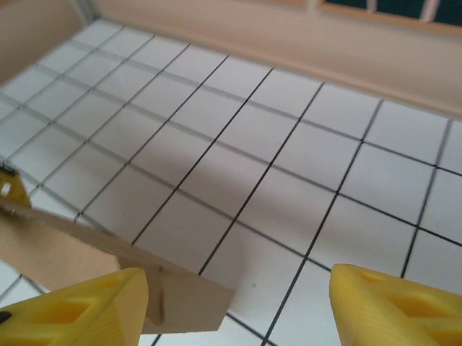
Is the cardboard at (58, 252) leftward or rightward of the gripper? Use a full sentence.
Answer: Aligning the TCP with the cardboard at (58, 252) requires a shift to the left.
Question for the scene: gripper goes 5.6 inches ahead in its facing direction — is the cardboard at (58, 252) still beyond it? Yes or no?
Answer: no
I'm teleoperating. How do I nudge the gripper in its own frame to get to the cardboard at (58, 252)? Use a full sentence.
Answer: The TCP reaches the cardboard at (58, 252) after a tool-frame translation of 4.7 inches to the left, 2.4 inches down and 3.2 inches forward.
